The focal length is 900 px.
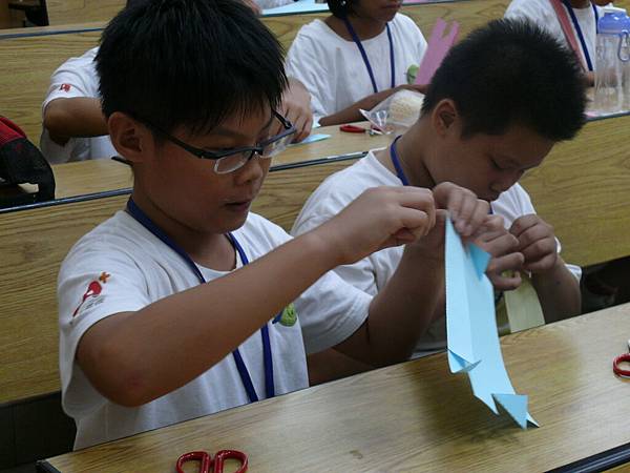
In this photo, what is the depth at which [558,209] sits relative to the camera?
2248mm

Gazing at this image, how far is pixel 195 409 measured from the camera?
1054mm

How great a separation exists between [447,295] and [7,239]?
1095 mm

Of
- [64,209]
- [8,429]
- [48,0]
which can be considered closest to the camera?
[64,209]

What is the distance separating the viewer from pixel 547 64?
56.4 inches

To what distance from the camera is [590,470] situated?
31.0 inches

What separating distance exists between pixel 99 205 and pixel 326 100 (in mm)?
1338

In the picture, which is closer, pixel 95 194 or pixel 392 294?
pixel 392 294

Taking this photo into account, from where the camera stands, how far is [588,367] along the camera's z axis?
0.99 metres

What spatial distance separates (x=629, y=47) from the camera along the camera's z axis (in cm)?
267

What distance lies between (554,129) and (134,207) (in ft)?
2.25

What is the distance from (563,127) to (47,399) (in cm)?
134

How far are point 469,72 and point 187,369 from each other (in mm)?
851

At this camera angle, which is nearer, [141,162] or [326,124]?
[141,162]

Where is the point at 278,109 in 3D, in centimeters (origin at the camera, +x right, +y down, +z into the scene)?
(-5, -16, 115)

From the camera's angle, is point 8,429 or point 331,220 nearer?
point 331,220

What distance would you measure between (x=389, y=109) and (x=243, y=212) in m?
1.39

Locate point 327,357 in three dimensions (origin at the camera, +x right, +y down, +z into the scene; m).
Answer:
(0.02, 0.19, 1.44)

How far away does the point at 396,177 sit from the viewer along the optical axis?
1.54 m

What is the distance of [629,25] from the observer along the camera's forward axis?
2740mm

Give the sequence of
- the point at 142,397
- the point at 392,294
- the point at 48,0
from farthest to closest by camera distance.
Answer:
1. the point at 48,0
2. the point at 392,294
3. the point at 142,397

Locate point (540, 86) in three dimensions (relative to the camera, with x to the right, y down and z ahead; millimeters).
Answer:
(353, -234, 1415)

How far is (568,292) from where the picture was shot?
4.86 ft
